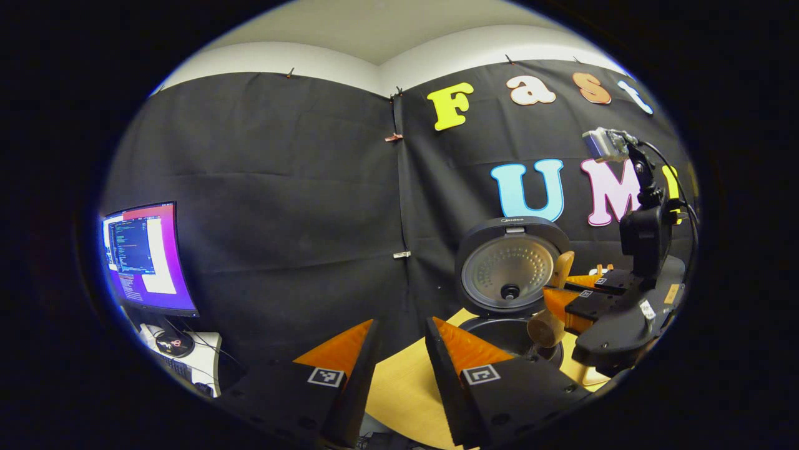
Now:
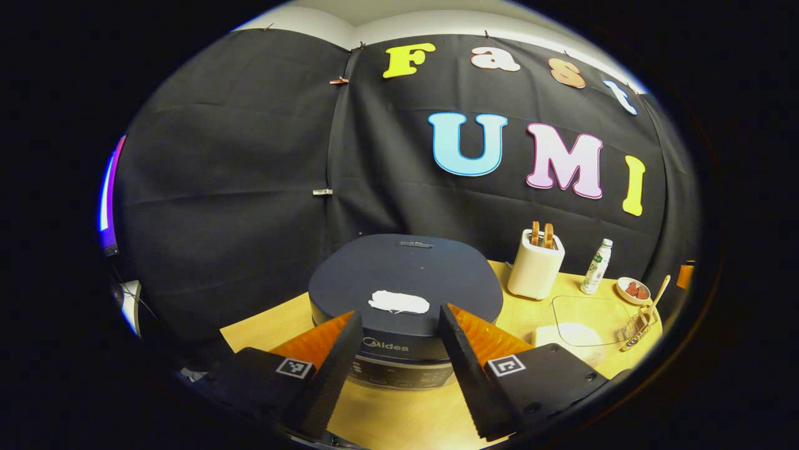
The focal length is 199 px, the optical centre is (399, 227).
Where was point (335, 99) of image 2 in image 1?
[396, 158]
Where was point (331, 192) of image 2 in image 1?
[409, 254]
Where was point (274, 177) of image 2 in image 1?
[357, 245]
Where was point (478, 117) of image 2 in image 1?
[536, 165]
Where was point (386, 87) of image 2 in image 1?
[442, 141]
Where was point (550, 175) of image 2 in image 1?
[608, 211]
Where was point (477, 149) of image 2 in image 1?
[541, 199]
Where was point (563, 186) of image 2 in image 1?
[619, 219]
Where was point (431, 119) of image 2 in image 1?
[493, 173]
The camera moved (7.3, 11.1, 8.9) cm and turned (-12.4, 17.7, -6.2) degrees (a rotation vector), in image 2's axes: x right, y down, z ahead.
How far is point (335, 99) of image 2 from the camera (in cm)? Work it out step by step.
Match in image 1: (396, 158)
Lens distortion: too large to triangulate
Estimated depth: about 85.6 cm
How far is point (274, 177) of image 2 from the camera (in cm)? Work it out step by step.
Match in image 1: (357, 245)
Lens distortion: too large to triangulate
Estimated depth: about 69.0 cm
